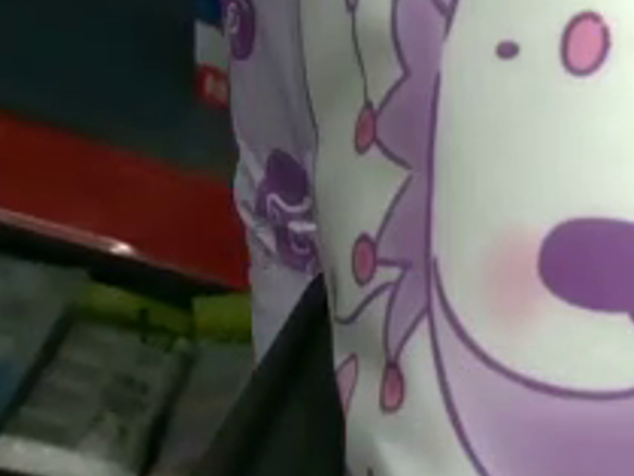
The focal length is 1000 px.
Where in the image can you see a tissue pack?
[608,137]

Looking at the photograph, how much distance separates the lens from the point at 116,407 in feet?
2.59

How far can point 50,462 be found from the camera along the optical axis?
0.75 metres

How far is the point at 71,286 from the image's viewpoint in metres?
0.85

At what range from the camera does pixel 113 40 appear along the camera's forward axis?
0.47 metres

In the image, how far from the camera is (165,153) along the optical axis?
16.44 inches

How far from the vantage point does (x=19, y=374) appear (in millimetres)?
790

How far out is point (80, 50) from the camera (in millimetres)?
455
